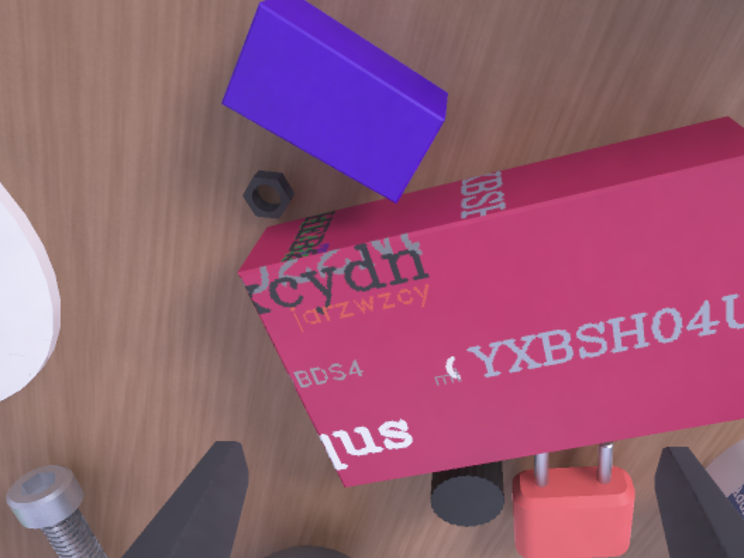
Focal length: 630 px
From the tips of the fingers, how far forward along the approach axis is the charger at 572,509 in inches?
1.4 inches
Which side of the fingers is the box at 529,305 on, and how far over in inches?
0.7 inches to the right
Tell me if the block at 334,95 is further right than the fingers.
No
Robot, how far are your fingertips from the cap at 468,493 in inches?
2.4 inches
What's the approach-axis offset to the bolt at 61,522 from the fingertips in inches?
1.6 inches
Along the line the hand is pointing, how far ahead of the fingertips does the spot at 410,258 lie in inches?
1.2 inches
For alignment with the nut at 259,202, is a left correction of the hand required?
Yes
